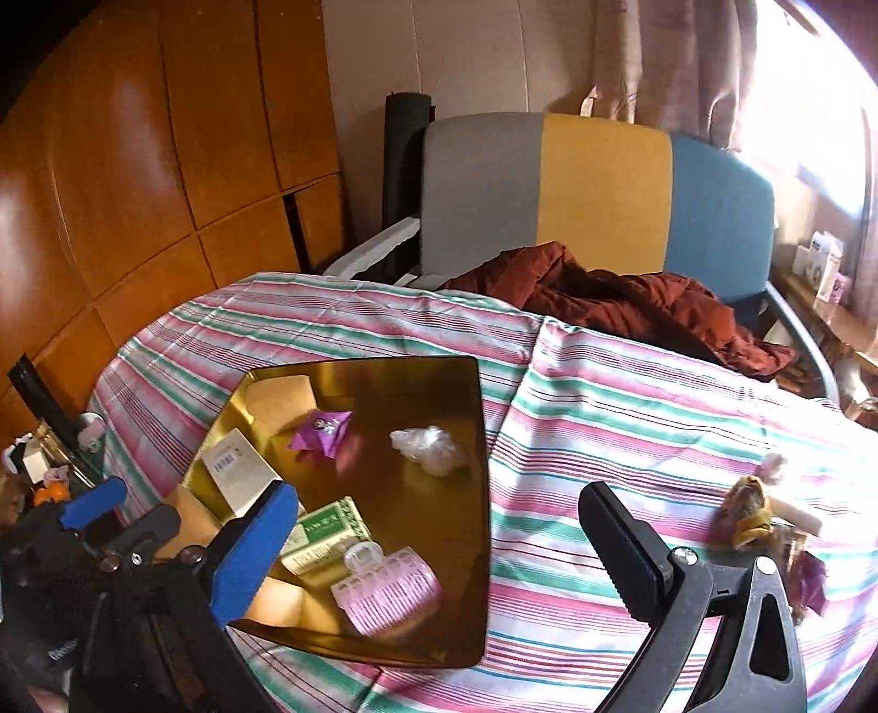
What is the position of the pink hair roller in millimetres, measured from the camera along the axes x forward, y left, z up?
(183, 31, -133)
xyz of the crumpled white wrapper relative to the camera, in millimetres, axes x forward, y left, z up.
(283, 8, -55)
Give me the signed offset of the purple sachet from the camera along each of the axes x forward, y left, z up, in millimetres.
(311, 114, -44)
